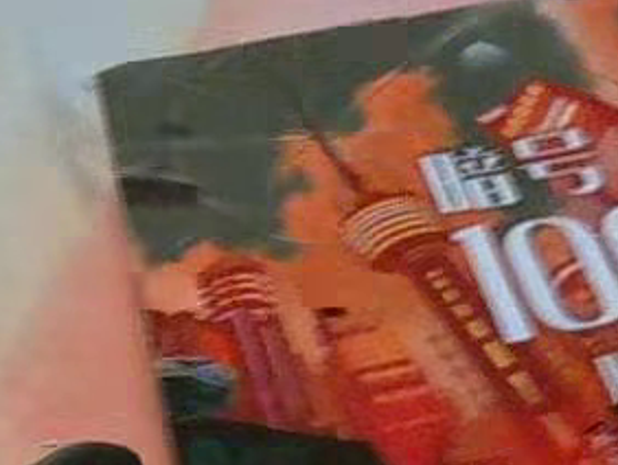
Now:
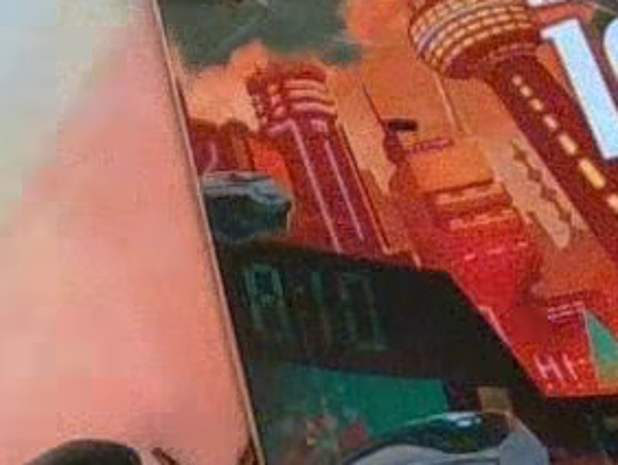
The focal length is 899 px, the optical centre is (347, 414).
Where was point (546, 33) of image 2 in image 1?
[456, 236]
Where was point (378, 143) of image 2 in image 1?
[310, 329]
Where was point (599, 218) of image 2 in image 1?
[502, 394]
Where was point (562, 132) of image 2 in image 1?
[469, 320]
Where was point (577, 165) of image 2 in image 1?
[482, 348]
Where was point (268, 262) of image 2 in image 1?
[211, 436]
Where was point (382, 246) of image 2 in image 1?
[311, 420]
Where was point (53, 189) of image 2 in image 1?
[17, 357]
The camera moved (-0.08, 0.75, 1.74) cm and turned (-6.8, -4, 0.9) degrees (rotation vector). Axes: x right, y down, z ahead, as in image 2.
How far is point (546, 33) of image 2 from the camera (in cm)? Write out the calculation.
In image 1: (456, 236)
Lens distortion: small
With the camera's turn undone = (456, 236) rotated by (6.8, 4, -0.9) degrees = (521, 117)
Parallax in y = 117 - 33 = 84 px
Pixels from centre = 117 - 414 = -297 px
Depth = (focal length * move down - pixels from centre * move ahead) / parallax = (899 * 0.75 - (-297) * 1.74) / 84 = (674.25 - (-516.78)) / 84 = 1191.03 / 84 = 14.2 cm
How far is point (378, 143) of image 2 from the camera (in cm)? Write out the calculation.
In image 1: (310, 329)
Lens distortion: small
With the camera's turn undone = (310, 329) rotated by (6.8, 4, -0.9) degrees = (371, 220)
Parallax in y = 220 - 143 = 77 px
Pixels from centre = 220 - 414 = -194 px
Depth = (focal length * move down - pixels from centre * move ahead) / parallax = (899 * 0.75 - (-194) * 1.74) / 77 = (674.25 - (-337.56)) / 77 = 1011.81 / 77 = 13.1 cm
